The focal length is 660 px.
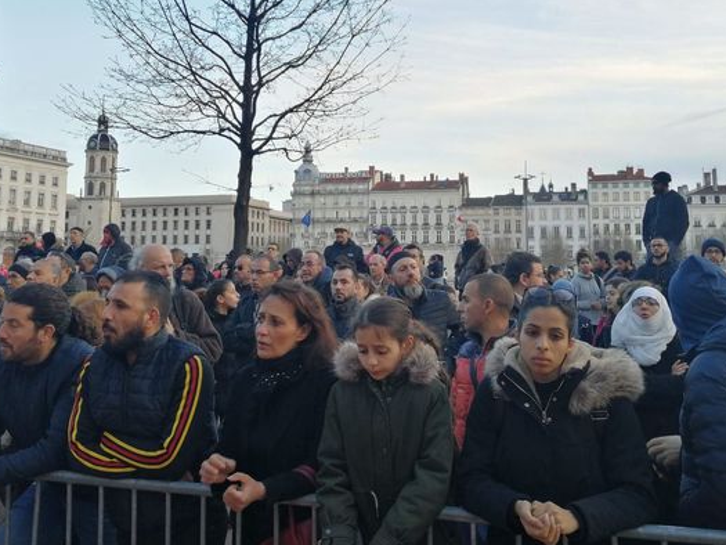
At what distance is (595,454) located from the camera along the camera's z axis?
2.74m

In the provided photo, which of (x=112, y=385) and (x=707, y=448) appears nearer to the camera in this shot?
(x=707, y=448)

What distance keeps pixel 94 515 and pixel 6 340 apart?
1079 millimetres

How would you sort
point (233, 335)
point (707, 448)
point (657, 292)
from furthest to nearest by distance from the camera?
point (233, 335) > point (657, 292) > point (707, 448)

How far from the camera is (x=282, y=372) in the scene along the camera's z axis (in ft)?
10.8

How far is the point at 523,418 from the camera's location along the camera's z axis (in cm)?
284

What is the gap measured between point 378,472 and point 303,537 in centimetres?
57

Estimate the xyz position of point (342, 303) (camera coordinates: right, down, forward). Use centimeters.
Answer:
(-20, 31, 646)

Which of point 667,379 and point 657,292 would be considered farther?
point 657,292

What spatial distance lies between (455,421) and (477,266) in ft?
17.0

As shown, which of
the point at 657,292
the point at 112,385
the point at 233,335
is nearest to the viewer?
the point at 112,385

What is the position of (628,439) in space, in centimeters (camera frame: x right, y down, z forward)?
(111, 70, 272)

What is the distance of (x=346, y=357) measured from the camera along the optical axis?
3.10 m

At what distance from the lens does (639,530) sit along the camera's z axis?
8.57 feet

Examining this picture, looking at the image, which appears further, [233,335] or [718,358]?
[233,335]

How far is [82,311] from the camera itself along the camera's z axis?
4.43 meters

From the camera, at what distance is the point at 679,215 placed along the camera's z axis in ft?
30.8

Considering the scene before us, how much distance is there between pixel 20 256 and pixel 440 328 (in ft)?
31.7

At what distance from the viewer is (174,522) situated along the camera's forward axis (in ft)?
10.9

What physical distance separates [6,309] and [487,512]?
2863mm

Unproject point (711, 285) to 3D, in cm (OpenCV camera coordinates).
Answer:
(162, 6, 303)

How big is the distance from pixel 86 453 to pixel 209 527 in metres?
0.74

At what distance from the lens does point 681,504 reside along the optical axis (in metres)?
2.70
